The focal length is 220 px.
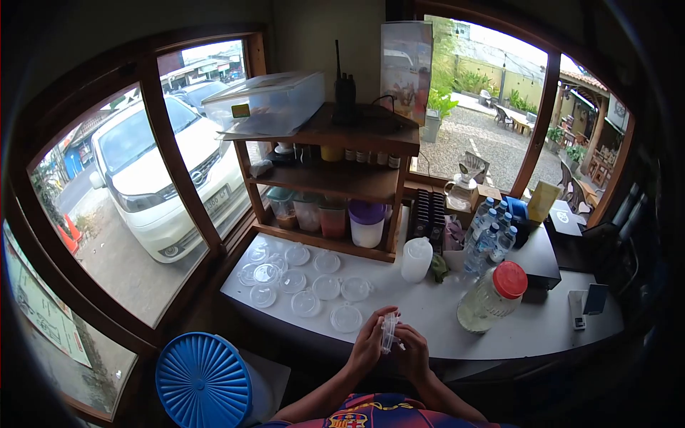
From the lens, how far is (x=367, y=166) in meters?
0.760

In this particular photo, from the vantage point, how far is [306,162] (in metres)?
0.781

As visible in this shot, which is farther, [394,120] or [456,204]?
[456,204]

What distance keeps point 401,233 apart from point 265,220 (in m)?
0.580

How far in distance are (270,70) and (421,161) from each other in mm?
3331

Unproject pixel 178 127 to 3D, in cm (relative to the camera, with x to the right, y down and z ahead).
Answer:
(-199.5, -99.3, 203.7)

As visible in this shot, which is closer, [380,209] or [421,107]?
[421,107]

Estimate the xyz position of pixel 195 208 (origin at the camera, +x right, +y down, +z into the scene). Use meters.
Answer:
(-0.479, 0.001, 0.610)

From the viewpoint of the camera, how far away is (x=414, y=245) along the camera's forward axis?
2.131ft

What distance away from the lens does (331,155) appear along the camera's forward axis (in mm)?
781

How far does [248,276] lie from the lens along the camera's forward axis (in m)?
0.718

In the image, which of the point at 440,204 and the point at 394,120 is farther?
the point at 440,204

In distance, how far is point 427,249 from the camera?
62.7cm

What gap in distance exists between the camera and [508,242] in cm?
60.0

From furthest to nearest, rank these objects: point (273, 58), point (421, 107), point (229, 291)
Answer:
point (273, 58) → point (229, 291) → point (421, 107)

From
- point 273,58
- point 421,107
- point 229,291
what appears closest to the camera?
point 421,107

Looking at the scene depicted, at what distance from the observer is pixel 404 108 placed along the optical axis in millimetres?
595

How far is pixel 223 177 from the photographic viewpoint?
7.120 feet

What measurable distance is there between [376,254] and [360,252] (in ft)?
0.204

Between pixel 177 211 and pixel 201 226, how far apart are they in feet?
4.899

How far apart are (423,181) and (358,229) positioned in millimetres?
406

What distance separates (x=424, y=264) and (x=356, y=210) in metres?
0.283

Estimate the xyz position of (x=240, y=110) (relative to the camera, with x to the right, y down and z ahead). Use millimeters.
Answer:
(-247, -240, 462)
